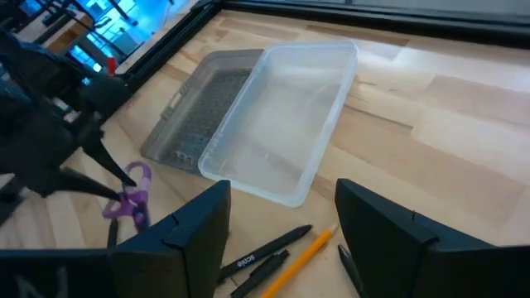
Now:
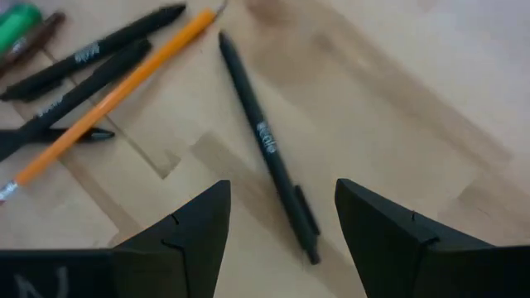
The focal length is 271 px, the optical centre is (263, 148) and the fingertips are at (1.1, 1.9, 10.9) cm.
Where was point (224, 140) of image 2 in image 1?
out of view
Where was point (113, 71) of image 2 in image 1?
[264, 274]
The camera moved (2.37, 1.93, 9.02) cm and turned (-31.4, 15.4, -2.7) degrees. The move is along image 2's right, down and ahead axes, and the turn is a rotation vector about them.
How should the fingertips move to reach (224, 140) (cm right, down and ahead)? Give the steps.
Match in image 1: out of view, so can't triangulate
Depth by eye ≈ 16.6 cm
Right of the camera = (x - centre x) · depth / focal length = (224 - 263) · 16.6 / 271 = -2.4 cm
Down from the camera = (y - centre y) · depth / focal length = (140 - 148) · 16.6 / 271 = -0.5 cm
From the fingertips = (right, down, depth) - fingertips = (-2.4, -0.5, 16.6) - (1.1, 1.9, 10.9) = (-3.5, -2.4, 5.7) cm
Is that point where the fingertips would close? no
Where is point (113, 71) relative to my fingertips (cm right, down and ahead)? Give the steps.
Match in image 1: (264, 274)
Lens distortion: small
Corrected for the turn = (264, 274) rotated by (31.4, -15.4, 2.7) degrees = (189, 116)
Disparity in x = 189 - 113 = 76 px
Pixels from centre = 189 - 263 = -74 px
Depth = (focal length · move right - pixels from centre · move ahead) / disparity = (271 · 2.37 - (-74) · 9.02) / 76 = (642.27 - (-667.48)) / 76 = 1309.75 / 76 = 17.2 cm
Right of the camera = (x - centre x) · depth / focal length = (113 - 263) · 17.2 / 271 = -9.5 cm
Down from the camera = (y - centre y) · depth / focal length = (71 - 148) · 17.2 / 271 = -4.9 cm
From the fingertips = (right, down, depth) - fingertips = (-9.5, -4.9, 17.2) - (1.1, 1.9, 10.9) = (-10.6, -6.8, 6.3) cm
Is that point where the fingertips would close? no
